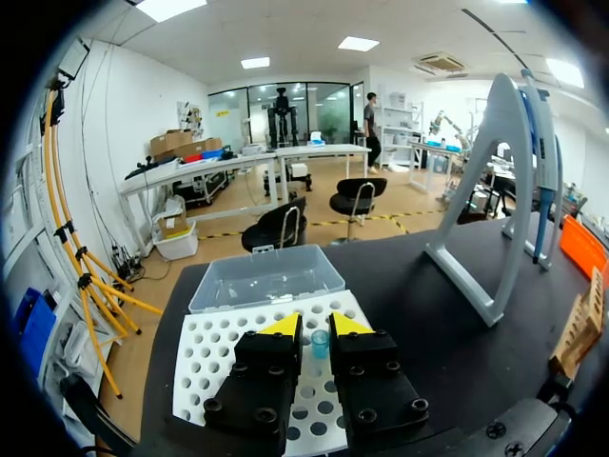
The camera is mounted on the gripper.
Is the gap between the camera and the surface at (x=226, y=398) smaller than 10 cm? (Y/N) Y.
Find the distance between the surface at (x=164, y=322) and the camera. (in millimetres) 182 mm.
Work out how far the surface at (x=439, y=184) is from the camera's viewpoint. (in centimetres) 327.4 cm.
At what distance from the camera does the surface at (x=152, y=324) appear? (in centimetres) 93.7 cm.
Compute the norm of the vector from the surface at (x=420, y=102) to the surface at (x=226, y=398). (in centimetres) 553.6 cm.
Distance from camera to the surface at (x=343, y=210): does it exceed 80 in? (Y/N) N.
